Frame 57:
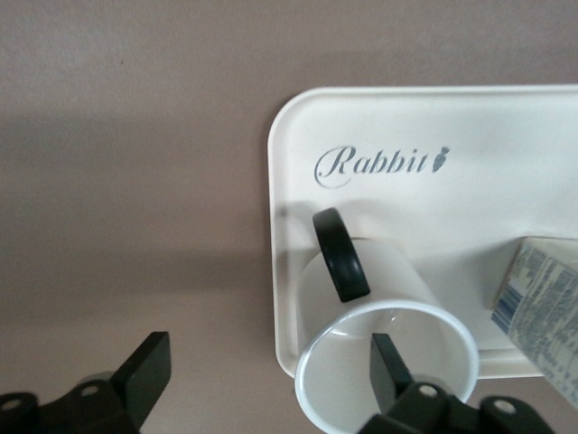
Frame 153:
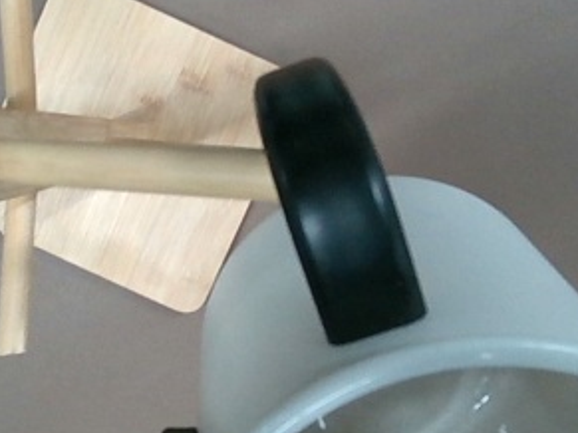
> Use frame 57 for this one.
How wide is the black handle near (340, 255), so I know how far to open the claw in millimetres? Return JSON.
{"answer_mm": 16}
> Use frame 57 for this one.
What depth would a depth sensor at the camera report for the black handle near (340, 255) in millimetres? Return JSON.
{"answer_mm": 171}
